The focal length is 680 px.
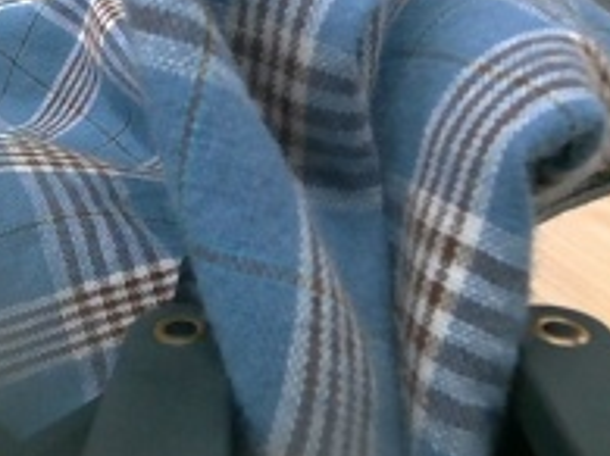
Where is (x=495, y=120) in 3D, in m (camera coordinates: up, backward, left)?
(0.011, -0.070, -0.019)

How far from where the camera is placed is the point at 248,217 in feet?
0.219

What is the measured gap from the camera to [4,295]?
97 millimetres

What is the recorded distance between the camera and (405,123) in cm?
7.7

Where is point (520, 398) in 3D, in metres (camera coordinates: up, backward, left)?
(-0.017, -0.070, -0.021)

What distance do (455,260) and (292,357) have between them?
0.063ft

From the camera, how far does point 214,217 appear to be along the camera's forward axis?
0.218 ft

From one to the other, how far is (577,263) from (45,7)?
0.838 feet

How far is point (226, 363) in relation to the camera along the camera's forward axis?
0.068 m

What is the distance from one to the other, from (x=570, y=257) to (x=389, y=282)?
0.269 m

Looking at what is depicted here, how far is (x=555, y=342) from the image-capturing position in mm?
74

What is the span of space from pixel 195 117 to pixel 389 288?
0.030 metres

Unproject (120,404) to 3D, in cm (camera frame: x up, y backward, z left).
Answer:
(-1.6, -6.2, 1.7)

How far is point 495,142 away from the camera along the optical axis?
0.069 meters

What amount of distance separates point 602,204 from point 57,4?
0.274 metres

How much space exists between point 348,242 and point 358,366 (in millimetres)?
14

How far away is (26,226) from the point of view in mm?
103

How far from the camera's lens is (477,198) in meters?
0.069
